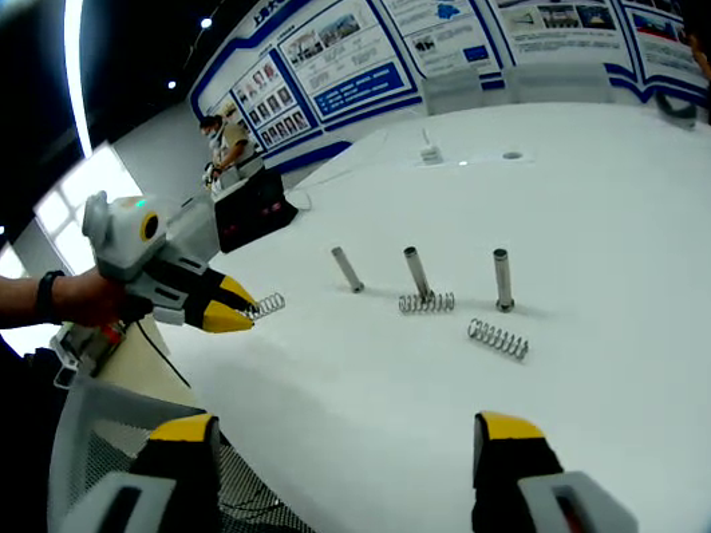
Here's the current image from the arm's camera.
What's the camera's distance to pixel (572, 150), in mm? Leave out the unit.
376
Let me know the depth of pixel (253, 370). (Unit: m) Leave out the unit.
0.290
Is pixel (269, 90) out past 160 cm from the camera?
Yep
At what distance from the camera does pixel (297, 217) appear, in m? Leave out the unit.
0.634
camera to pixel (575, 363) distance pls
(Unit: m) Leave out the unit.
0.148
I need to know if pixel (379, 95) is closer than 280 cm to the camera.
Yep
